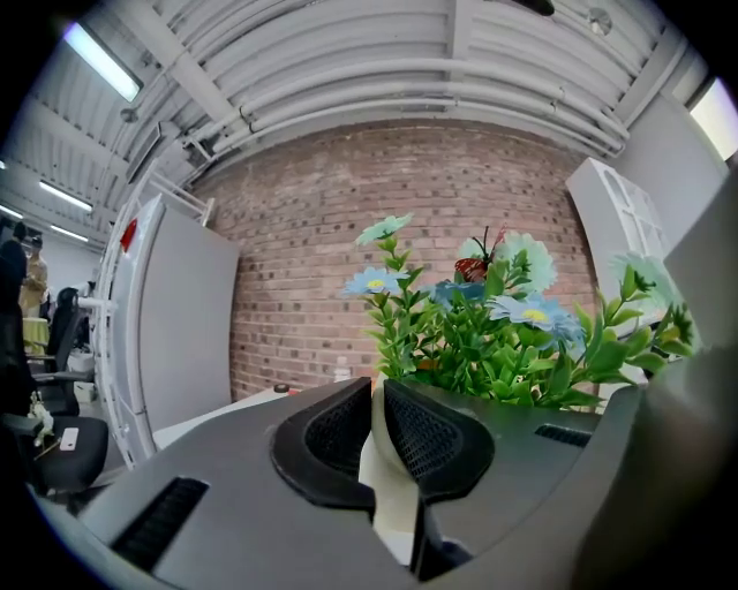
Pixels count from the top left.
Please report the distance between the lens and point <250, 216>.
About 98.8 centimetres
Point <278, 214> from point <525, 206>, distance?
About 145.0 centimetres
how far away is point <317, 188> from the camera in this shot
About 93.0 centimetres
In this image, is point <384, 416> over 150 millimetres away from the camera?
No
